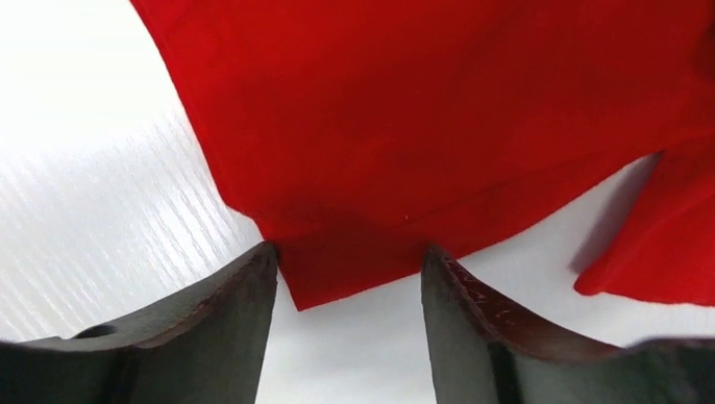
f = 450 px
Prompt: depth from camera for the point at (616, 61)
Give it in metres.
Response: Looks like 0.13 m.

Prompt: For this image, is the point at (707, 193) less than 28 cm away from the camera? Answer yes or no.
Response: yes

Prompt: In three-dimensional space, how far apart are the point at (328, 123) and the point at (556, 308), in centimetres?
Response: approx 11 cm

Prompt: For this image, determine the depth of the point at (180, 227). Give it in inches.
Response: It's about 6 in away.

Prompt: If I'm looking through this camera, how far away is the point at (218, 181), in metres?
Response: Roughly 0.14 m.

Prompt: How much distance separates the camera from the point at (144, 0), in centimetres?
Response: Its depth is about 12 cm.

